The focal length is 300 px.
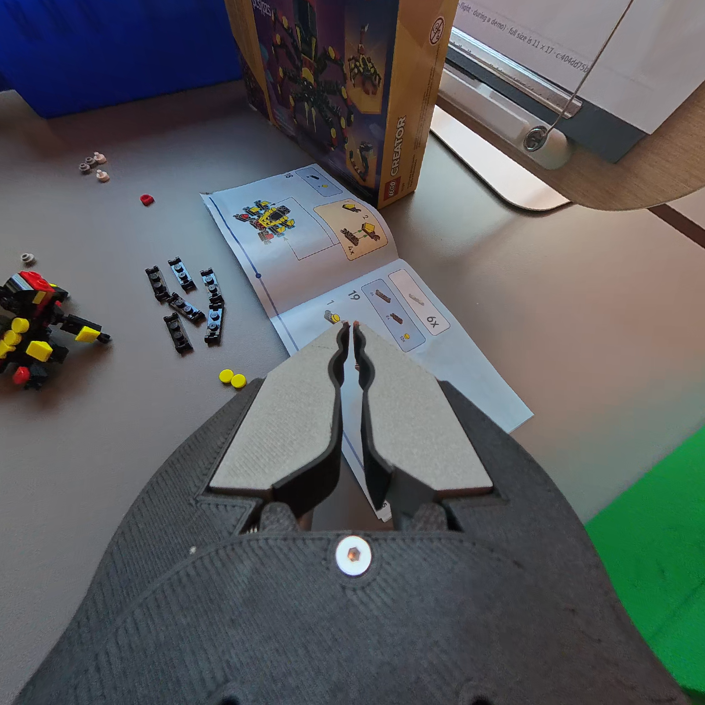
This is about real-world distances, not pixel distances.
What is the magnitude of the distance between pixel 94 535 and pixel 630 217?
41.1 cm

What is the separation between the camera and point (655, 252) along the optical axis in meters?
0.225

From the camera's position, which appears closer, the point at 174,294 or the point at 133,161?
the point at 174,294

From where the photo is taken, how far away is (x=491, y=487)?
0.213 feet

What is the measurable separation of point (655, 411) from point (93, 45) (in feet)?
1.644

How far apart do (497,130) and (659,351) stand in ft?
0.559

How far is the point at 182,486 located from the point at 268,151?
0.977 feet

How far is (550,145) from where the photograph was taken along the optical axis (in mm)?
162

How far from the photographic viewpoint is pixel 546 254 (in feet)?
0.729

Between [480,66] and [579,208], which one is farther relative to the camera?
[579,208]

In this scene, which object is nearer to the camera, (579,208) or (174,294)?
(174,294)

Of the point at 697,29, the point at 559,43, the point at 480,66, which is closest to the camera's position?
the point at 697,29

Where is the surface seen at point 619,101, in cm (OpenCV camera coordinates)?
(13.4, -12.6, 14.9)

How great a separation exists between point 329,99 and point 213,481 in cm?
24.9

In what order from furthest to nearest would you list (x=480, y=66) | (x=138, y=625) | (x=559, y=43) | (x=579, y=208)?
(x=579, y=208), (x=480, y=66), (x=559, y=43), (x=138, y=625)

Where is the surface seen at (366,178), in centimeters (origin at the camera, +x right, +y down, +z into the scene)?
(1.1, -13.2, 22.4)

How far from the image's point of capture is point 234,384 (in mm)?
170

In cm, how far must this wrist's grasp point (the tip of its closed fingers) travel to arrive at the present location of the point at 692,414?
20.3

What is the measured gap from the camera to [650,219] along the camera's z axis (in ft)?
0.787

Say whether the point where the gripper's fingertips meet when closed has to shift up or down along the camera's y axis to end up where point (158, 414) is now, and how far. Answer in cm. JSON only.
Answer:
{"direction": "down", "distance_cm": 4.8}

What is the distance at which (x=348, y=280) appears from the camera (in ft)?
0.673

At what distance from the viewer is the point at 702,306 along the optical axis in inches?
8.00

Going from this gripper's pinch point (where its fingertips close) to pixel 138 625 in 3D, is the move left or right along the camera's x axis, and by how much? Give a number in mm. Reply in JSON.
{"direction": "left", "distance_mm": 30}

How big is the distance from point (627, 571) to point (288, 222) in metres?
0.237

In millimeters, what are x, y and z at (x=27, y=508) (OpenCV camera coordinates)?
(-157, 76, 143)

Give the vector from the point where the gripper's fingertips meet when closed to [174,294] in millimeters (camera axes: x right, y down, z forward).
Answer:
(-116, -24, 41)

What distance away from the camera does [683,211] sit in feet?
0.803
